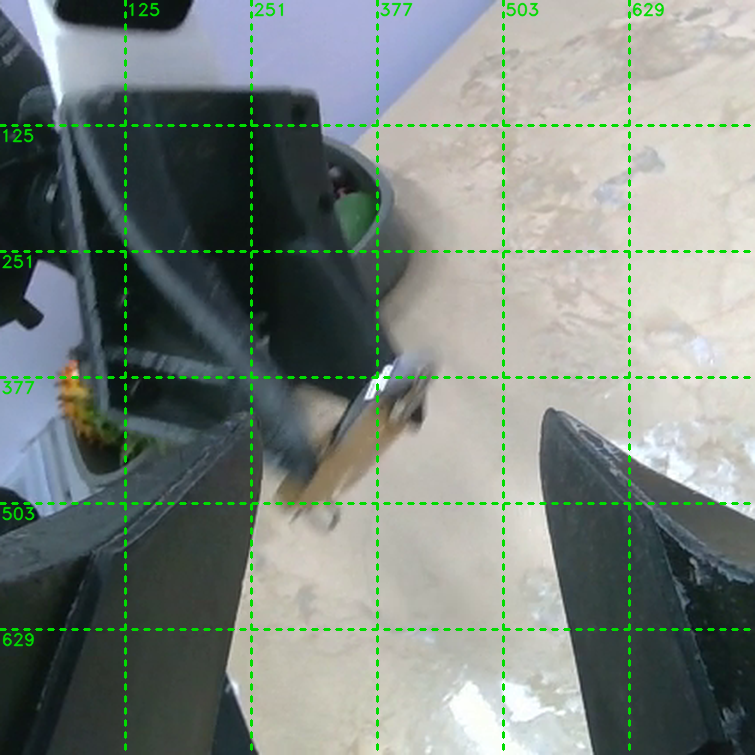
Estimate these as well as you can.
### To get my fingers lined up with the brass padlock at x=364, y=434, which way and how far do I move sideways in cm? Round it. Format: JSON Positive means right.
{"right_cm": -1}

